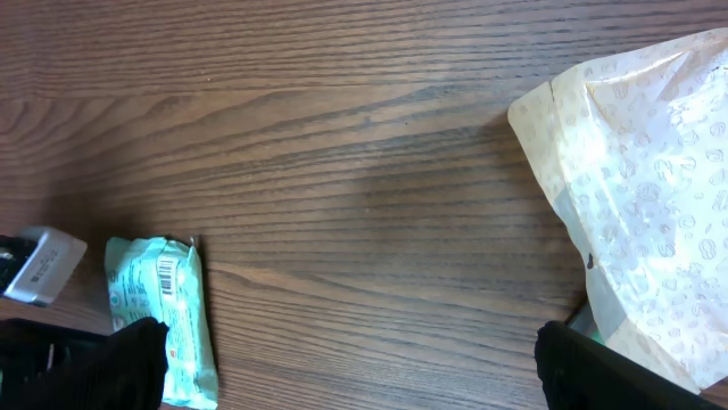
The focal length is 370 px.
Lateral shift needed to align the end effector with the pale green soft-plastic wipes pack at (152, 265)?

Left by 14.4 centimetres.

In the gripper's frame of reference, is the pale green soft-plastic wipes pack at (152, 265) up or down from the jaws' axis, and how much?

Down by 7.3 centimetres.

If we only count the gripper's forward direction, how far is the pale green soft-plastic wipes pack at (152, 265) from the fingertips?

13.9 centimetres.

